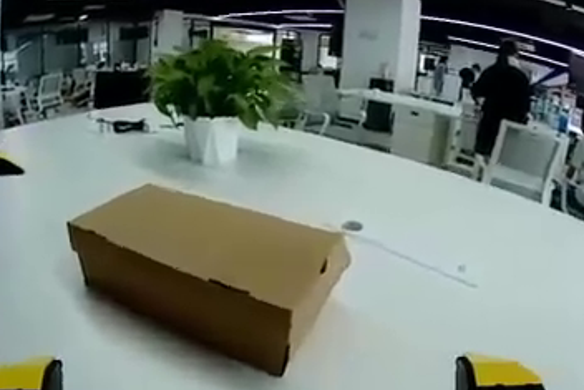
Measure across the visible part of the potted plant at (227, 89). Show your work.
True span ≈ 29.0 cm
Edge pixels: (178, 122), (272, 59)
Span in pixels = sqrt((272 - 178)^2 + (122 - 59)^2) = 113 px
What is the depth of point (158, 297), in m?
0.353
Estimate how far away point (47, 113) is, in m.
4.689
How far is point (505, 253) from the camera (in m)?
0.532
